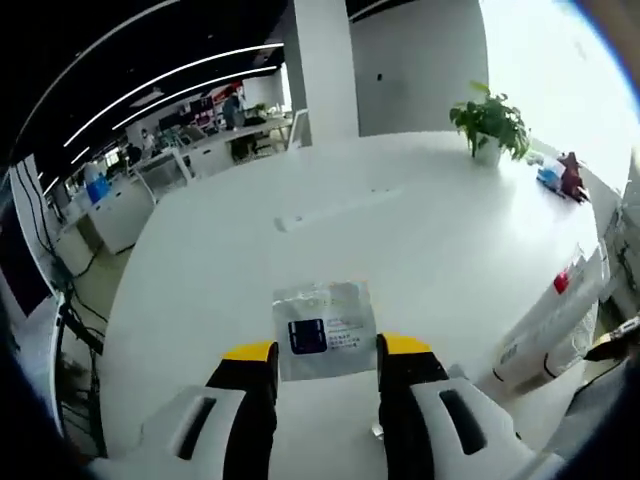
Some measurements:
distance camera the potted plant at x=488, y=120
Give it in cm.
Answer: 53.5 cm.
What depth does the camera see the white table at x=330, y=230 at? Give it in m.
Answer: 0.400 m.
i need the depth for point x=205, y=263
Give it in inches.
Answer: 14.3 in.
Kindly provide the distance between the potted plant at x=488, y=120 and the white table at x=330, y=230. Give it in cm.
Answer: 78.0 cm.
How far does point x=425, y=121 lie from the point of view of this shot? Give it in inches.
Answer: 88.4 in.
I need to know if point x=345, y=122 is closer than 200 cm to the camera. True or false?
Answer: False.
